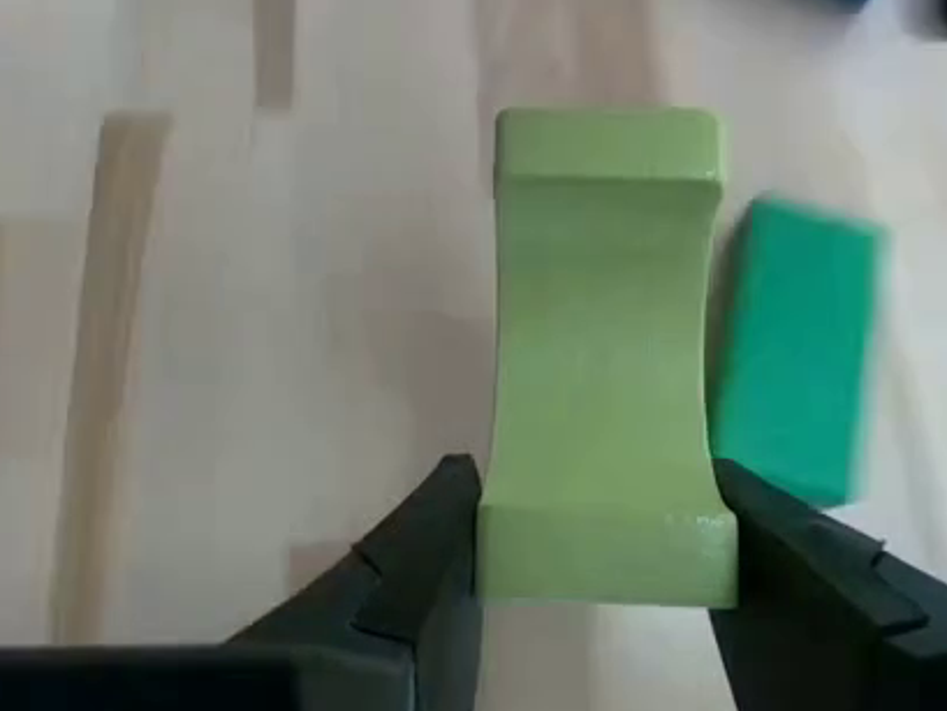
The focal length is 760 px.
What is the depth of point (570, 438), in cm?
9.2
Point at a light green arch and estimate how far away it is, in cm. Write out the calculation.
Pixel: (605, 357)
Opposite edges: (607, 110), (607, 603)
Apparent span = 603 - 110 = 493 px
True span ≈ 6.0 cm
Depth = focal length * true span / apparent span = 760 * 6.0 / 493 = 9.2 cm
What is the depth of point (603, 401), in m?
0.094
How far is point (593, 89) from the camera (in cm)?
18.3
